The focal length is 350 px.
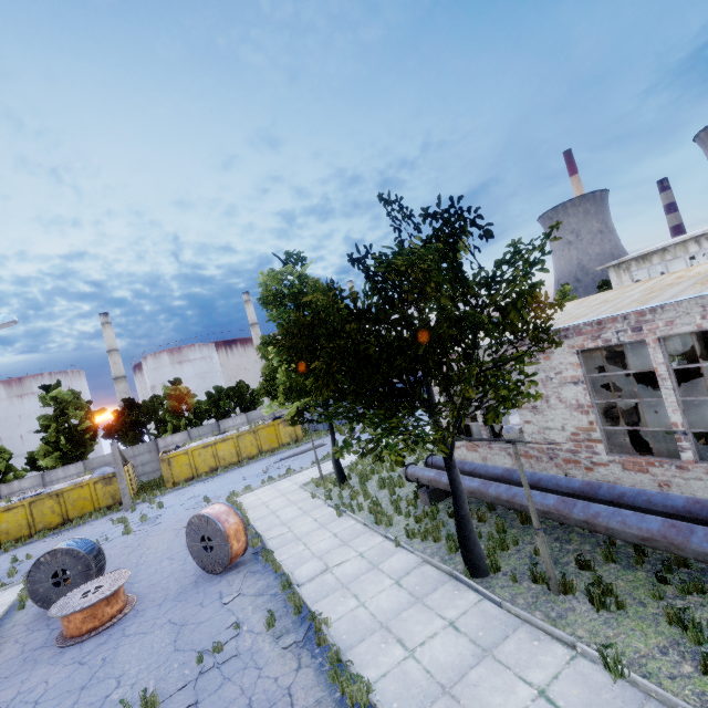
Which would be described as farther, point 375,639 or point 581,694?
point 375,639

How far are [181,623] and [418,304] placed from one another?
35.1 feet

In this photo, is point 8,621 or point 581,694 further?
point 8,621

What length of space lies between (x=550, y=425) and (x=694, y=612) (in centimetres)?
592

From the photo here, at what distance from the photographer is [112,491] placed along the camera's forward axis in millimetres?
26375

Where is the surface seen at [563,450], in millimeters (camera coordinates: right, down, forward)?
(6676, 3083, 11273)

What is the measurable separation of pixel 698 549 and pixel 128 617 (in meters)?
14.1

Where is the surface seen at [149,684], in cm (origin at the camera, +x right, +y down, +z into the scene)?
(-443, 717, 769)

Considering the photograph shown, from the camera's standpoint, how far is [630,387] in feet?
39.6

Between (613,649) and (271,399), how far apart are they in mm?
13314

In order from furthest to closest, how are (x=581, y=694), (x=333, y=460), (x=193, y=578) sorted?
(x=333, y=460)
(x=193, y=578)
(x=581, y=694)

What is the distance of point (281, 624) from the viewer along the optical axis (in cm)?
835

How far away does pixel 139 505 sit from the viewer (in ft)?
82.8

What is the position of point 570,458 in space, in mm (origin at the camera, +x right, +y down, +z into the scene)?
(6801, 3288, 11133)

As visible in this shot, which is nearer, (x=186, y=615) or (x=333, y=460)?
(x=186, y=615)

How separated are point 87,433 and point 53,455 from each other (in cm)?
521

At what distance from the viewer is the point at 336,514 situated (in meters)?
13.9

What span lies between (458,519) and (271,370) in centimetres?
3637

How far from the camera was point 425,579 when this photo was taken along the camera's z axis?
870 cm

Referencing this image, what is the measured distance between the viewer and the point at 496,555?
829 centimetres

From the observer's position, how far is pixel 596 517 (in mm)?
7324

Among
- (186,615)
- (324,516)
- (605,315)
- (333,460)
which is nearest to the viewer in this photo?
(605,315)

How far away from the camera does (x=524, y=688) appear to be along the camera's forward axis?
5.47 m
